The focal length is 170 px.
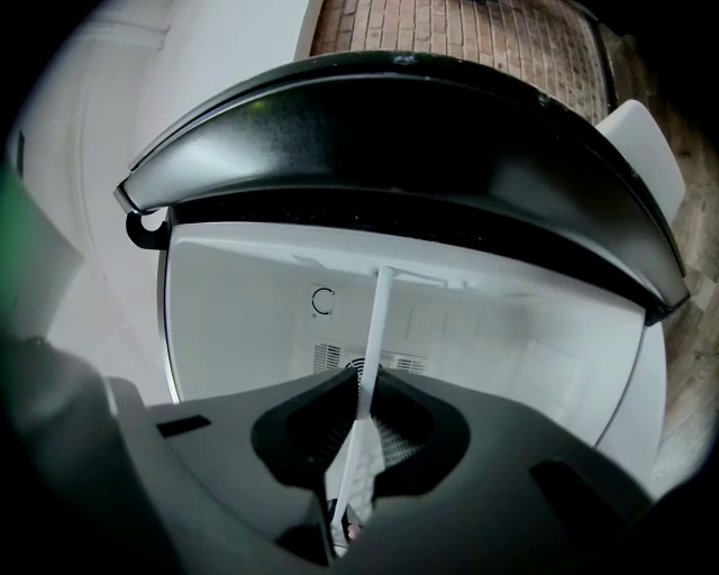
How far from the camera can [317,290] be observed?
278 mm

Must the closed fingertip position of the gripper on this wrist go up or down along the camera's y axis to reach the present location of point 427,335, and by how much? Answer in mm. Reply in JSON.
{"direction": "down", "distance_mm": 29}

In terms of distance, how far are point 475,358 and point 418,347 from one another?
0.10 metres

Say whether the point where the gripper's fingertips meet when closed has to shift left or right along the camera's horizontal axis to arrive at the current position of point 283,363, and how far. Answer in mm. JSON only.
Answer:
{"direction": "left", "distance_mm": 133}

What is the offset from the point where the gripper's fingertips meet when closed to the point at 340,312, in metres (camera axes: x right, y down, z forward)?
(-0.028, -0.008, 0.168)

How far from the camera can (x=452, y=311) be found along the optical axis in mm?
253

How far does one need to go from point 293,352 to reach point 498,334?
357mm

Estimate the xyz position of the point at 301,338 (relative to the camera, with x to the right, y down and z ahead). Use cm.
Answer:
(-10.8, 9.5, 28.4)

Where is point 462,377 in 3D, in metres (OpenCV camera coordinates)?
(0.174, 0.162, 0.249)

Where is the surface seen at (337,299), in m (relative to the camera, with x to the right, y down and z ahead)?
(-0.041, 0.023, 0.274)

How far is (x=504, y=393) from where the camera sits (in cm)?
22.0

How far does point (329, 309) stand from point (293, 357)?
11.4cm

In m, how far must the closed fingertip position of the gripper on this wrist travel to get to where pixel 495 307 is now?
0.27

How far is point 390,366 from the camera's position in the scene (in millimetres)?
268

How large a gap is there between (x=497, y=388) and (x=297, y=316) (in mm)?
381

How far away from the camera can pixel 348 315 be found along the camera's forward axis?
0.894 feet

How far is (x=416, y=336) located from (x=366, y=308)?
0.09 meters

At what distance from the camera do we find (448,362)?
0.26 meters

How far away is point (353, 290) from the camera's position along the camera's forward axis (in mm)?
269

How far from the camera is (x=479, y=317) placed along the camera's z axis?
245 millimetres

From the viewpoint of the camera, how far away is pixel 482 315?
0.24m

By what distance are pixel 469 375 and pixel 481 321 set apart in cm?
9.8
